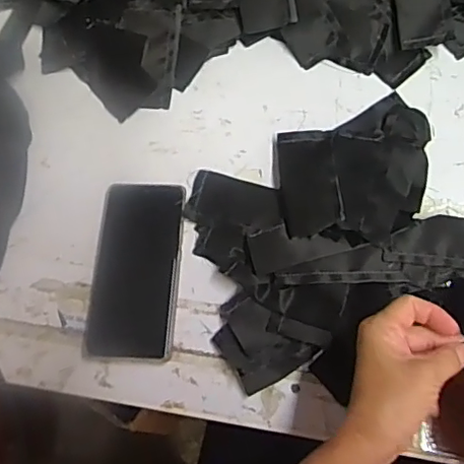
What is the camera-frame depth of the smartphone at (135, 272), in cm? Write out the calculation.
Edge pixels: (146, 184), (125, 360)
True span across the view ≈ 16.2 cm
Span in the image = √((146 - 125)² + (360 - 184)²) = 177 px
Focal length ≈ 560 px
Depth = focal length × true span / span in the image = 560 × 16.2 / 177 = 51.3 cm
